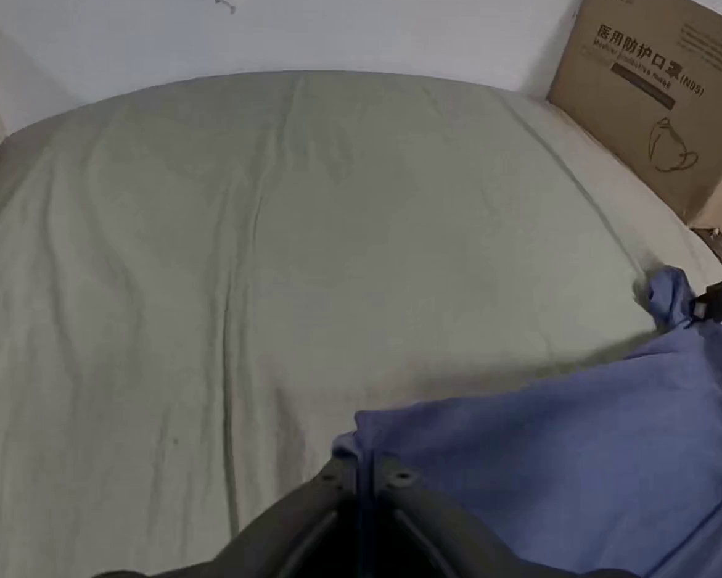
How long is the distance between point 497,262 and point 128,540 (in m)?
0.386

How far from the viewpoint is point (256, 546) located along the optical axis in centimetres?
5.7

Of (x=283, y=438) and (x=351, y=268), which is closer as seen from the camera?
(x=283, y=438)

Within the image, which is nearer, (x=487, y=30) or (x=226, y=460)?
(x=226, y=460)

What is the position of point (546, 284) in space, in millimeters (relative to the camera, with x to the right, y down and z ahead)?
(192, -7, 331)

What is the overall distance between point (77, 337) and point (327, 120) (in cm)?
44.8

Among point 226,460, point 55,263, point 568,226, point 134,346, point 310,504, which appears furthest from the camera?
point 568,226

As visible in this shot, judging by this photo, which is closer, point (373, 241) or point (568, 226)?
point (373, 241)

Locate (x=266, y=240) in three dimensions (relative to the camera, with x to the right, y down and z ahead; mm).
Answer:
(-88, -46, 317)

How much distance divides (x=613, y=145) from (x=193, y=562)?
110.3 centimetres

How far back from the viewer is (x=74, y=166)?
1.265ft

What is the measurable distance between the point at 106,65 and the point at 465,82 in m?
0.862

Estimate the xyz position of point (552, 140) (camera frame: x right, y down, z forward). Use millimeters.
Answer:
(401, -318, 630)

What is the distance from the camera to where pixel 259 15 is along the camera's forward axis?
0.575m

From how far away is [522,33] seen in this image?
2.401ft

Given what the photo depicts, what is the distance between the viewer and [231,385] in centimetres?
22.4

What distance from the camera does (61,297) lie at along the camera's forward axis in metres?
0.247

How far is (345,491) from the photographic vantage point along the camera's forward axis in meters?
0.081

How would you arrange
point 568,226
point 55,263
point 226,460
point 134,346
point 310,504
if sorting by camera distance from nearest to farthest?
point 310,504 → point 226,460 → point 134,346 → point 55,263 → point 568,226

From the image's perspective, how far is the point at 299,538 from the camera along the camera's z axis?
0.062m

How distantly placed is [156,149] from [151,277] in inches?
10.08

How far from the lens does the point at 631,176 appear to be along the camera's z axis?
0.636 metres

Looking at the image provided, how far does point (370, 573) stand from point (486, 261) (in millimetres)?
308
